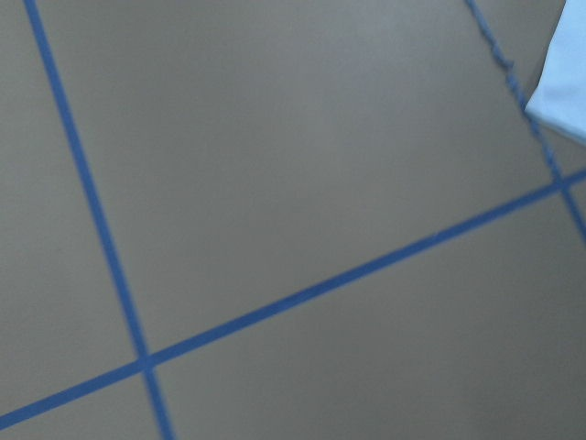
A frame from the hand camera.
The actual distance between the surface at (233,389) and the surface at (59,149) is close to 0.255 m.
The camera depth at the surface at (329,145) is 0.391 m.
The camera sees the surface at (417,269) at a depth of 0.377 m.
The camera is separated from the surface at (308,227) by 0.376 m.
The camera depth at the surface at (4,59) is 0.382 m.
